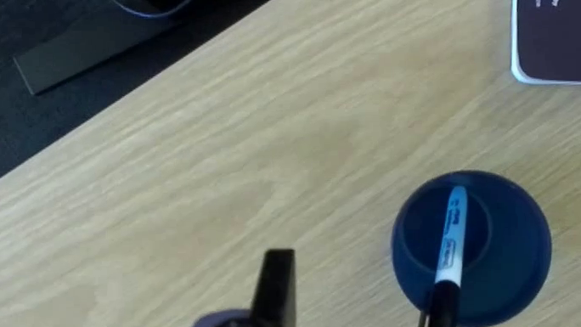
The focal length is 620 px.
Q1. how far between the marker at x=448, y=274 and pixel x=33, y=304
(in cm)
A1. roughly 26.6 cm

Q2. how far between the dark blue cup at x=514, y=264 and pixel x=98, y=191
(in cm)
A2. roughly 25.0 cm

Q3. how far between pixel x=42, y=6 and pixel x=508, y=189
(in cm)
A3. roughly 109.1 cm

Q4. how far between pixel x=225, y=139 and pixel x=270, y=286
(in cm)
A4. roughly 25.6 cm

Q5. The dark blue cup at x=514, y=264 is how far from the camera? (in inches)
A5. roughly 11.3 in

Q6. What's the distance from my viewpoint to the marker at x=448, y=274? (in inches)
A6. roughly 10.9 in

